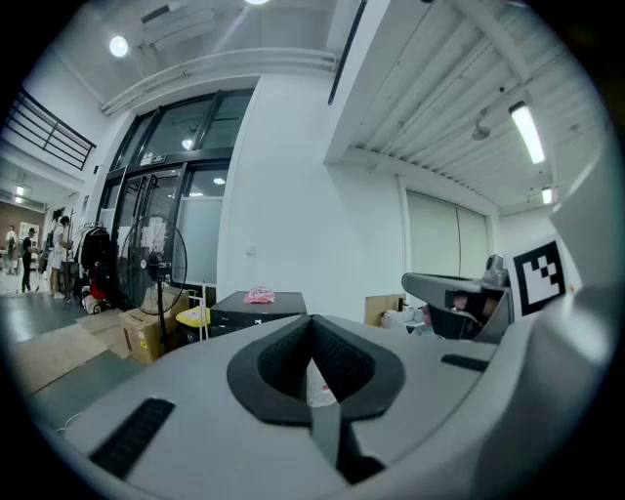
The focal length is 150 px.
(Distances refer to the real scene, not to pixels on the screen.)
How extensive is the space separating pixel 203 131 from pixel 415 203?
12.896ft

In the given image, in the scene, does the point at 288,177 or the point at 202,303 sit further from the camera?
the point at 288,177

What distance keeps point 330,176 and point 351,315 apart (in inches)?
68.03

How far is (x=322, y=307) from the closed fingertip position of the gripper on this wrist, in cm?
161.4

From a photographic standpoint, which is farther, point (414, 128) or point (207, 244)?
point (207, 244)

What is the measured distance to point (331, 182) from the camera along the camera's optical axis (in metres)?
1.727

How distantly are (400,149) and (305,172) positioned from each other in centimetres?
141.6

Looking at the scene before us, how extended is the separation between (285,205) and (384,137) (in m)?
1.552

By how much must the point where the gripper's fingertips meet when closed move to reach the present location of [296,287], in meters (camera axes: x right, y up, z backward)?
(-0.170, -0.402, -1.458)

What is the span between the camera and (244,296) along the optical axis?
108.9 centimetres

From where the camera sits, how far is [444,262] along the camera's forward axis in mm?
2063

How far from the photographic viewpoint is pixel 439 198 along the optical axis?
2.179 metres

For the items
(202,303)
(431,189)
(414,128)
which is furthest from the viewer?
(431,189)

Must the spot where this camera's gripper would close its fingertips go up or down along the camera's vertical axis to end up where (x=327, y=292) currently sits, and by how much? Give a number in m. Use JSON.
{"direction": "down", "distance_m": 0.472}

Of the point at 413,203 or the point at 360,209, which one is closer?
the point at 360,209

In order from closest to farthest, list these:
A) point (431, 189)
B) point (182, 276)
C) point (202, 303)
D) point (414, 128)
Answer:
point (202, 303), point (414, 128), point (182, 276), point (431, 189)

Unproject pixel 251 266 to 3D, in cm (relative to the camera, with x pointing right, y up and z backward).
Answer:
(-64.9, -21.9, -152.7)

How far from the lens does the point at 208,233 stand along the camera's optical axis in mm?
1808

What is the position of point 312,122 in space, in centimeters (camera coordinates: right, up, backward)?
(2.7, 180.9, -177.9)

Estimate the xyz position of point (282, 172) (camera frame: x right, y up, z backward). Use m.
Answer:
(-0.344, 0.894, -1.657)

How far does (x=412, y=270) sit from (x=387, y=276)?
0.605 metres

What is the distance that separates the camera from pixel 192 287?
1.763 m

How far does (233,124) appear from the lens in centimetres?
203.9

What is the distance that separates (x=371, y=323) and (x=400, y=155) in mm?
2396

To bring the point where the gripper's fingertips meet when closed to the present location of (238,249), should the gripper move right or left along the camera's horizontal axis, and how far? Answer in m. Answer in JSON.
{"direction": "left", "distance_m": 0.805}

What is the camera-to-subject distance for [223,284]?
1.447 meters

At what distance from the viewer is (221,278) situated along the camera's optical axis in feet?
4.754
